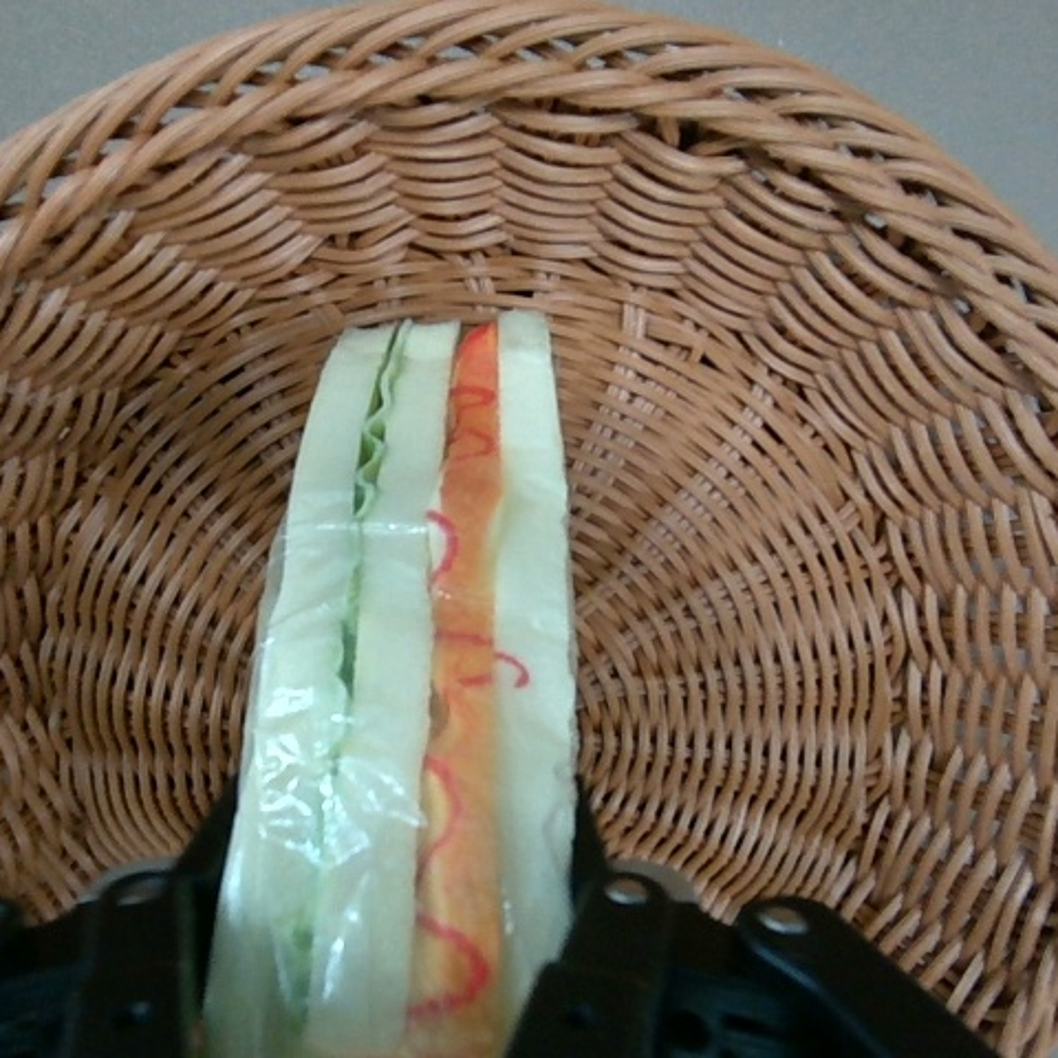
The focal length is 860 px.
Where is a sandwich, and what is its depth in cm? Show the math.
Pixel: (426, 662)
Edge pixels: (251, 679), (575, 692)
Span in pixels = √((575 - 251)² + (692 - 679)²) = 324 px
True span ≈ 4.8 cm
Depth = focal length × true span / span in pixels = 860 × 4.8 / 324 = 12.7 cm
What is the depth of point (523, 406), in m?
0.164
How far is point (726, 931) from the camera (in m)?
0.114
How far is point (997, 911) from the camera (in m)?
0.197
